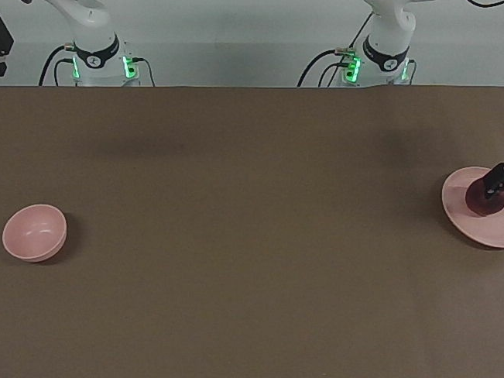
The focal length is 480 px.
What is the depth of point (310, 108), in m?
1.207
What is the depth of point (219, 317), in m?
0.884
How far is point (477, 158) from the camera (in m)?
1.107
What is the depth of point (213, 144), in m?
1.132
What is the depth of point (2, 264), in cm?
94.3
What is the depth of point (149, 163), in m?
1.097
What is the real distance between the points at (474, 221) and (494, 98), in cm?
40.2
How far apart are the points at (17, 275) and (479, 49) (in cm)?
190.6
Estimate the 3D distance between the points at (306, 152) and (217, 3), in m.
0.905
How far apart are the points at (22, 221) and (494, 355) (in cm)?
92.6
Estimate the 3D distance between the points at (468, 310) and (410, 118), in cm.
48.2
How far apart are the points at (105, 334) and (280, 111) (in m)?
0.664
